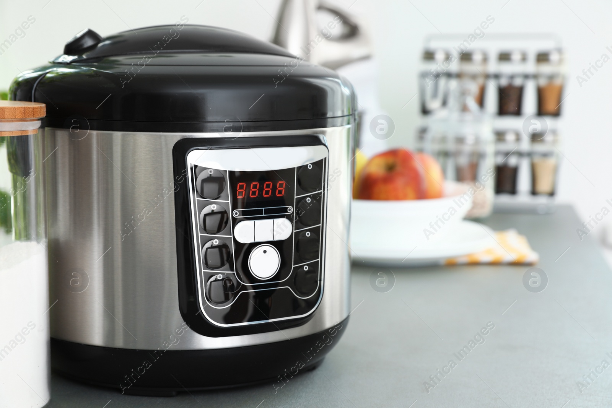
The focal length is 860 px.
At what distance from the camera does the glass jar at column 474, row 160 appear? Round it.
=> About 129cm from the camera.
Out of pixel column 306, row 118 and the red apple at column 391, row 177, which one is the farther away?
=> The red apple at column 391, row 177 is further.
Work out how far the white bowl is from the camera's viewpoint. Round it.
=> I'd say 101cm.
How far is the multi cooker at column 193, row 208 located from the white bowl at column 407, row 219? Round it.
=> The distance is about 38cm.
